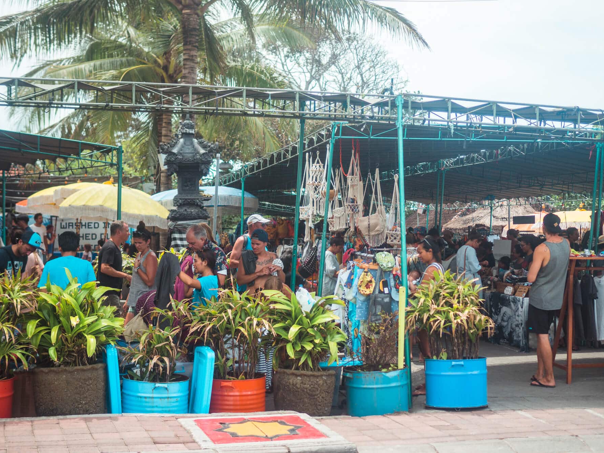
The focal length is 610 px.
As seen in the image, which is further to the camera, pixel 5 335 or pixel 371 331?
pixel 371 331

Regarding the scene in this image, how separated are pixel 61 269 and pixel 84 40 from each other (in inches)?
635

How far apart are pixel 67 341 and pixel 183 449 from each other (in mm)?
1434

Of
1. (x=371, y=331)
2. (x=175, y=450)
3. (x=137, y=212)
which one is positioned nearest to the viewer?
(x=175, y=450)

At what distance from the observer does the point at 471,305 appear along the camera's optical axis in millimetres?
5890

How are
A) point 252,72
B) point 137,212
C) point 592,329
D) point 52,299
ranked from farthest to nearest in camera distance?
point 252,72, point 137,212, point 592,329, point 52,299

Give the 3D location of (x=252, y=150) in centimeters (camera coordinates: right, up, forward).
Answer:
(-177, 271, 2181)

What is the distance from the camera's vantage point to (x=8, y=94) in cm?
716

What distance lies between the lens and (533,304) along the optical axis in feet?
22.1

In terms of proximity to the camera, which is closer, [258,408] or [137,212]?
[258,408]

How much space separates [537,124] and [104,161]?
28.8 ft

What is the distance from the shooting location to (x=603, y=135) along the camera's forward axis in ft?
30.6

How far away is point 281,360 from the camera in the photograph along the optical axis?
5566mm

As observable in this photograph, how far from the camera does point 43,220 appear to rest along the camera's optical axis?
24111 millimetres

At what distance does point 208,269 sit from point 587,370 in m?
5.12

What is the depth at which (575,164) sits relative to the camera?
14914 millimetres

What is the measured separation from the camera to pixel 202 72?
1780 centimetres

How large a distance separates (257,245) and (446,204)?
2828 centimetres

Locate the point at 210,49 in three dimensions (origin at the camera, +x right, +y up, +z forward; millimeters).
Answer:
(-2294, 4454, 15428)

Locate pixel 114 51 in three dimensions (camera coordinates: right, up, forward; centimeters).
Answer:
(-587, 546, 1925)

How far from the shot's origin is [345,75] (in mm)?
30423

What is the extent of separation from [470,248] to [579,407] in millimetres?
3210

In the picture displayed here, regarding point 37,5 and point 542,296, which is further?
point 37,5
